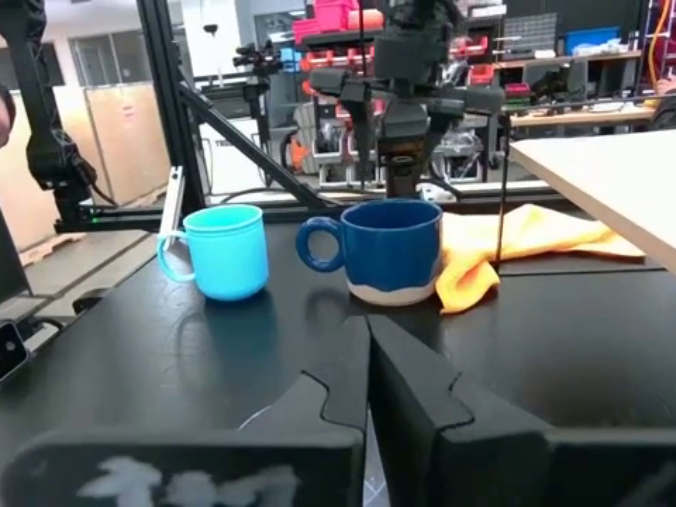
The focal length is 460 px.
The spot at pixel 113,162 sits 3442 mm from the camera.
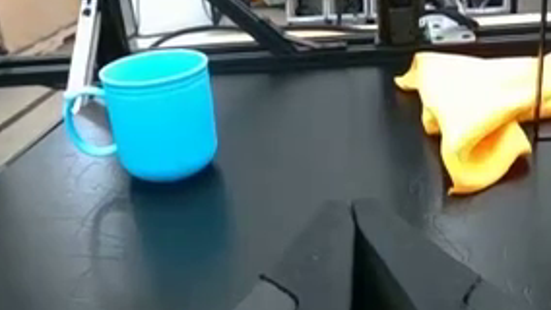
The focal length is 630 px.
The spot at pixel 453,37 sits 735 mm from the camera.
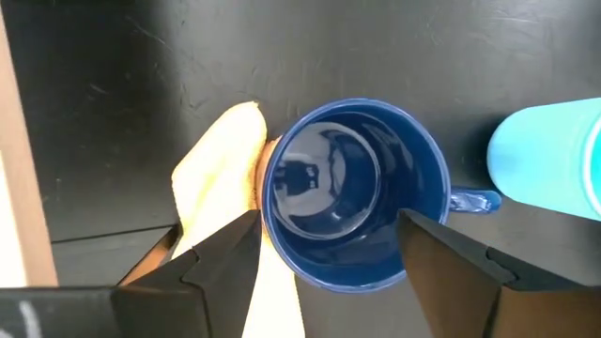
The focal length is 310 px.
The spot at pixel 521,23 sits 272 mm from the camera.
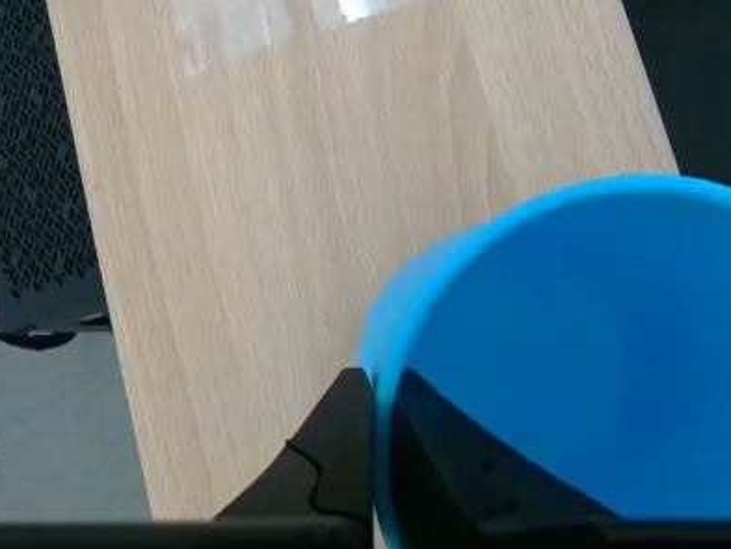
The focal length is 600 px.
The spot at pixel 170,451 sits 198 mm from the camera.
